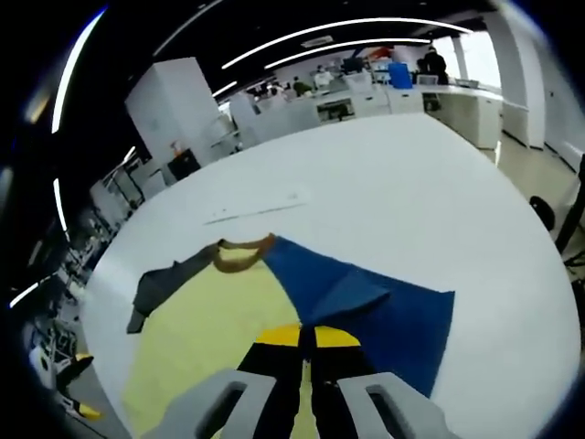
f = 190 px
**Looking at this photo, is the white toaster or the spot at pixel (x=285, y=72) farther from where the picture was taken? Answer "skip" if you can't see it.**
skip

